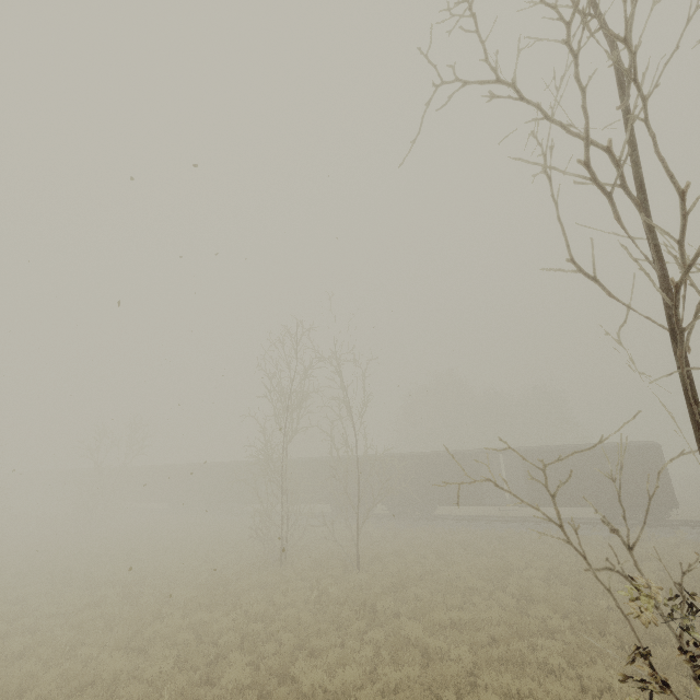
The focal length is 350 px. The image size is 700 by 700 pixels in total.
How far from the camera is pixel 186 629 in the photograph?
1112 cm

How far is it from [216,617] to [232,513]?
81.5ft

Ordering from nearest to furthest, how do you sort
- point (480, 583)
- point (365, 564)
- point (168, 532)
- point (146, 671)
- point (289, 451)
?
point (146, 671) → point (480, 583) → point (365, 564) → point (168, 532) → point (289, 451)

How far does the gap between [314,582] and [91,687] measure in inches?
301

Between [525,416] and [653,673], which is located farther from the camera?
[525,416]

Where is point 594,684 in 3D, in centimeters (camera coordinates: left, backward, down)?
(-539, -772, 737)

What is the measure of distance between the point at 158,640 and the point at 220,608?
7.19 ft

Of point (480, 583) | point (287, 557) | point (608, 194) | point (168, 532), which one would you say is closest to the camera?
point (608, 194)

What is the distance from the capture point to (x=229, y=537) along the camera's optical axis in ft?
79.7

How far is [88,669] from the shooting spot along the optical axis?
29.7 feet

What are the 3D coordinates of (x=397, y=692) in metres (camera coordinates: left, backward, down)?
(-1.07, -7.91, 7.75)

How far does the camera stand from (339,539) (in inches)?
901

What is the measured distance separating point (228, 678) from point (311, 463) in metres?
23.0

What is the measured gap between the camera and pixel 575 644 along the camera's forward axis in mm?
9141

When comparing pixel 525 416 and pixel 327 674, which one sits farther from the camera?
pixel 525 416

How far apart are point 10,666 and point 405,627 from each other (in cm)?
1059

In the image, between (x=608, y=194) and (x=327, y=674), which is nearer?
(x=608, y=194)

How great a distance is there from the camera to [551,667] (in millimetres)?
8469

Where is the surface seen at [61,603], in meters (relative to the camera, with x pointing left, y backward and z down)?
(11.80, -14.33, 10.37)

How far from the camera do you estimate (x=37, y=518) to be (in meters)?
33.2
